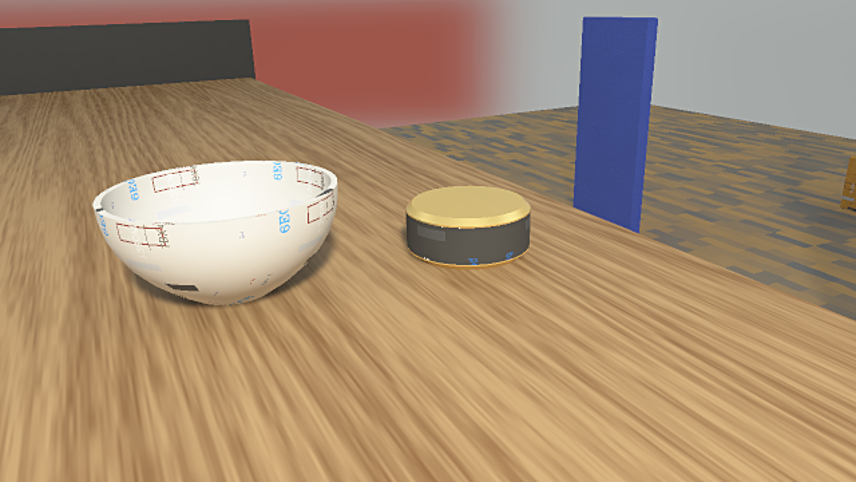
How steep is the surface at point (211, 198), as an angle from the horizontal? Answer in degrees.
Approximately 69°
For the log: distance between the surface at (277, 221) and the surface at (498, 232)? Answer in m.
Approximately 0.145 m
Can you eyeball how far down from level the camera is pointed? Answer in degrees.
Approximately 20°
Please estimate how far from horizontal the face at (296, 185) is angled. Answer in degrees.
Approximately 79°
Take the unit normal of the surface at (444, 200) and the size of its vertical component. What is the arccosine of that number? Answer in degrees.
Approximately 0°
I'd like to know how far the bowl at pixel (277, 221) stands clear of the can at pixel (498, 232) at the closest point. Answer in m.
Approximately 0.053 m
